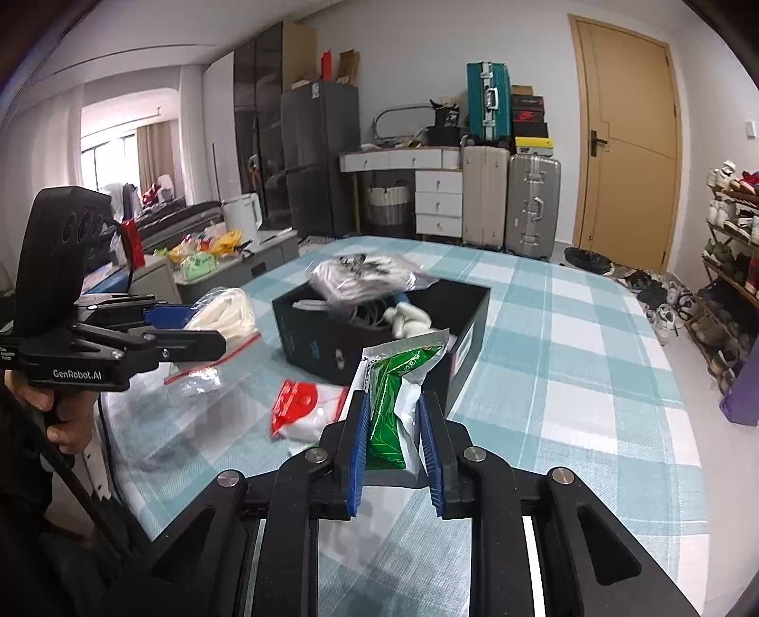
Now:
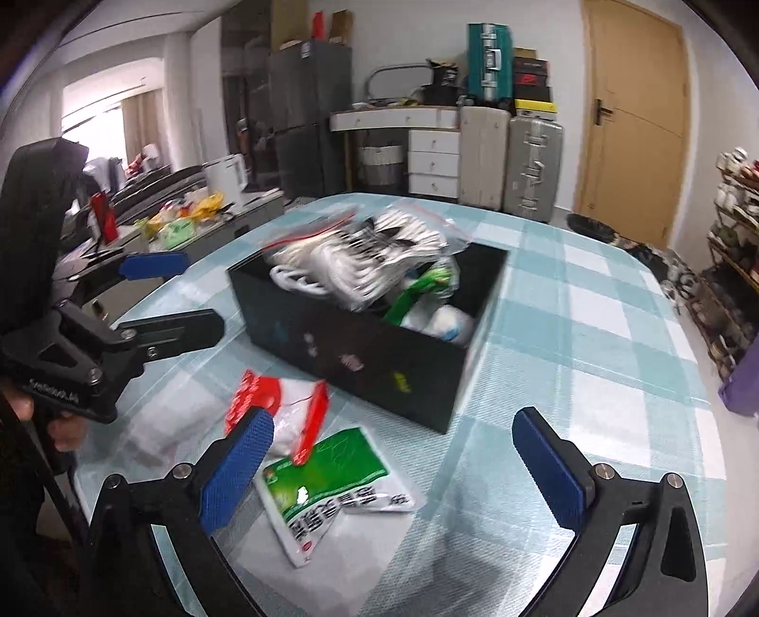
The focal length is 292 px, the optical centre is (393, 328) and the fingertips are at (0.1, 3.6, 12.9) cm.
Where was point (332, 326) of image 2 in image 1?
[355, 343]
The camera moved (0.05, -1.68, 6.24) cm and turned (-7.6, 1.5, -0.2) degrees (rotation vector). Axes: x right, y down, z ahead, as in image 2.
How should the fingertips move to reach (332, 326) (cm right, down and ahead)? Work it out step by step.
Match in image 1: (355, 343)
Lens distortion: small
Corrected for the turn = (355, 343) rotated by (7.6, -1.5, 0.2) degrees = (347, 304)
Disparity in y = 304 - 326 = -22 px
Pixels from centre = 304 - 328 = -24 px
Depth = (focal length · move down - pixels from centre · move ahead) / disparity = (292 · (-1.68) - (-24) · 6.24) / (-22) = (-490.56 - (-149.76)) / (-22) = -340.8 / (-22) = 15.5 cm
Right of the camera = (x - centre x) · depth / focal length = (332 - 393) · 15.5 / 292 = -3.2 cm
Down from the camera = (y - centre y) · depth / focal length = (326 - 328) · 15.5 / 292 = -0.1 cm
Offset = (right, down, depth) - fingertips = (-3.2, -0.1, 15.5) - (0.1, 3.6, 12.9) = (-3.3, -3.7, 2.6) cm
Would the fingertips close on that exact spot? no
